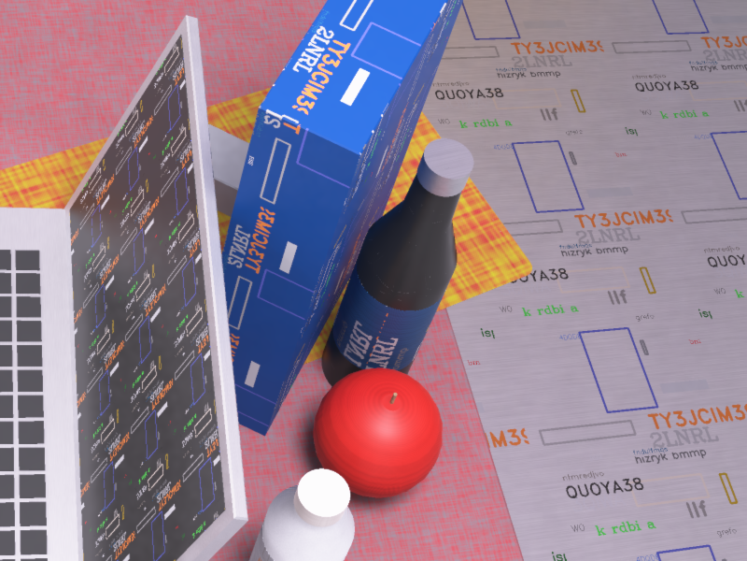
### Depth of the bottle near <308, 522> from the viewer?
about 36.4 inches

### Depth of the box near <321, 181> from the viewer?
about 34.6 inches

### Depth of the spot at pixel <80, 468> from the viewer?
about 40.2 inches

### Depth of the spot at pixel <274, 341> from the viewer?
about 39.6 inches

